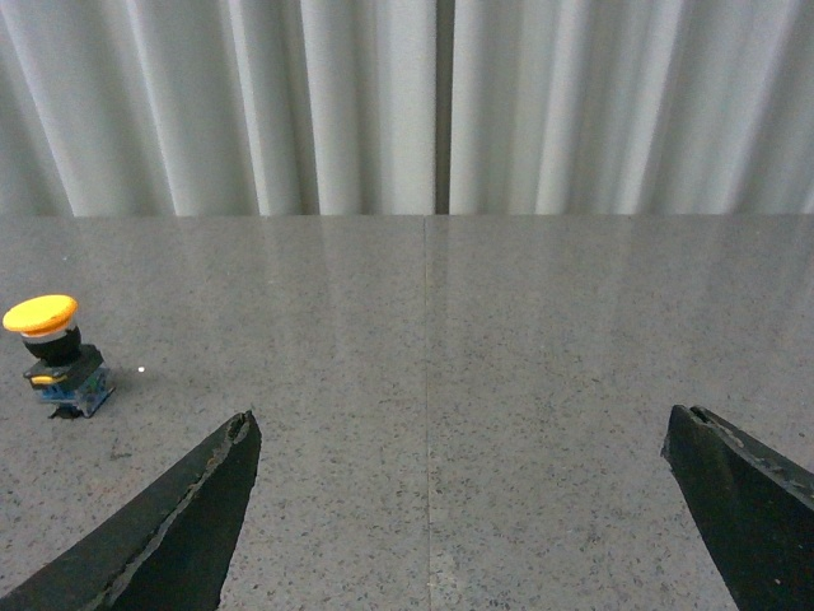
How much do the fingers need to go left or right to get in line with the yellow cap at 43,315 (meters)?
I'd say 0.236 m left.
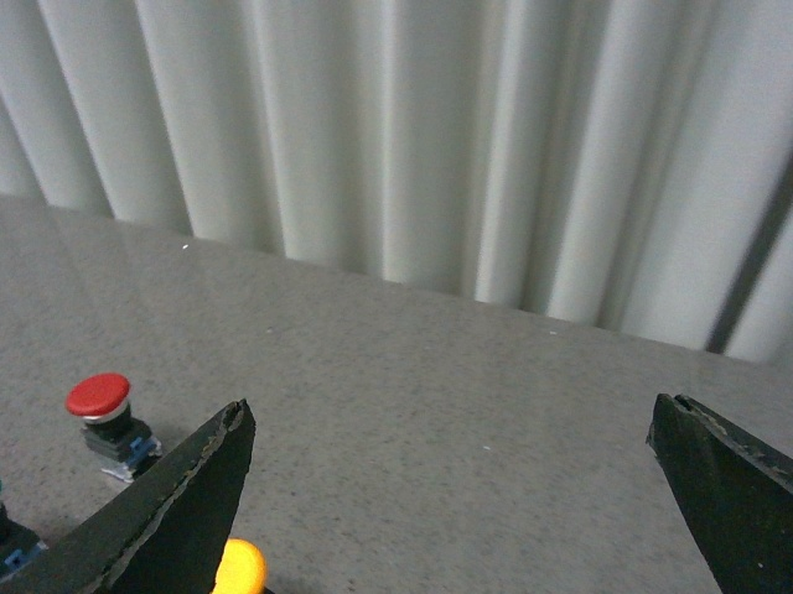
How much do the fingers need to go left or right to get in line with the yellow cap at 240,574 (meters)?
I'd say 0.083 m left.
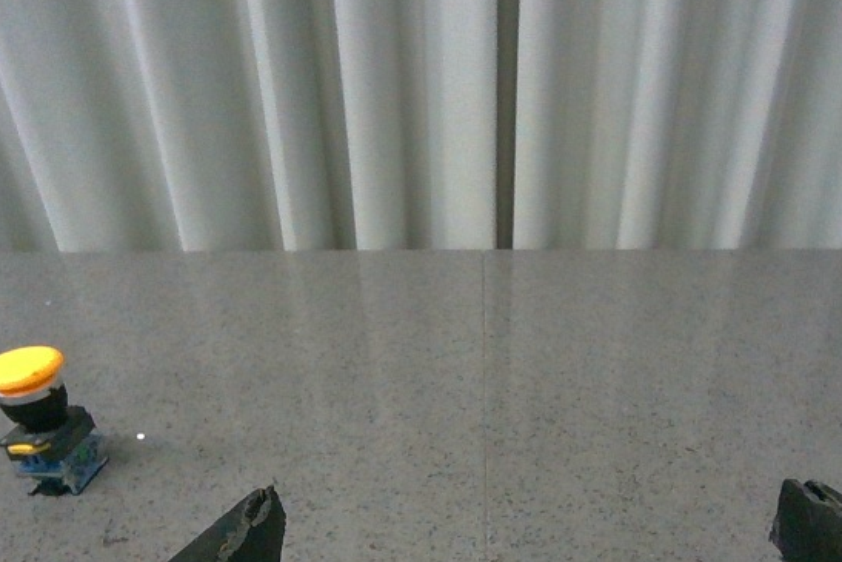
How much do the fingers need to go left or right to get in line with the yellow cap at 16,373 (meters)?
I'd say 0.237 m left.
